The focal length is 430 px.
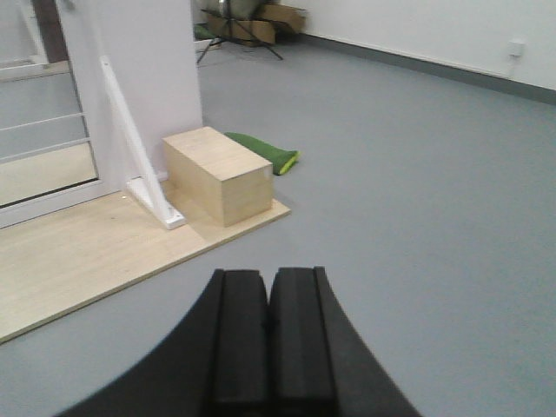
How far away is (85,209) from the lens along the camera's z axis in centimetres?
174.3

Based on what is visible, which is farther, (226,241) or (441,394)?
(226,241)

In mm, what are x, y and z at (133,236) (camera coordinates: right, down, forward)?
(-502, 174, 1591)

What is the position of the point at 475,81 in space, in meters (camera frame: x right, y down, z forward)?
(1.575, -0.829, 3.265)

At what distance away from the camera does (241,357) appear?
0.334ft

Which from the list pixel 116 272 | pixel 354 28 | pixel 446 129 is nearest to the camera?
pixel 116 272

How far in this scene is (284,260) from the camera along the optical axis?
4.868 feet

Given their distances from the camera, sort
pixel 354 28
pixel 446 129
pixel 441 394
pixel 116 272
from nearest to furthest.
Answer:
pixel 441 394 < pixel 116 272 < pixel 446 129 < pixel 354 28

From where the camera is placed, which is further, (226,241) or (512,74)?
(512,74)

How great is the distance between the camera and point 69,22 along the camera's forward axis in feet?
4.957

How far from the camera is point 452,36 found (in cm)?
329.8

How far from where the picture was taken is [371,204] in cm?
183.9

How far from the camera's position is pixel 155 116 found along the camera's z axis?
184.7 centimetres

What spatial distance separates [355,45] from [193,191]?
112.62 inches

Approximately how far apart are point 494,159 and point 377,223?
921 millimetres

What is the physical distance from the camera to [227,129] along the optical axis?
8.442ft

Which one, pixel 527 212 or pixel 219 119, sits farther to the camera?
pixel 219 119

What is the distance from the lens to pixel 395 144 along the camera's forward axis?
2363mm

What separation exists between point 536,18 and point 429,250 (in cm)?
219.4

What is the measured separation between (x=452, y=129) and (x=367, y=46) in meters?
1.701

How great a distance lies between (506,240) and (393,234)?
0.413m

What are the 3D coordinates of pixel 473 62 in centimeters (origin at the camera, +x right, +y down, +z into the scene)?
(154.4, -96.7, 324.3)

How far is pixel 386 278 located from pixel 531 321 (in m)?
0.431
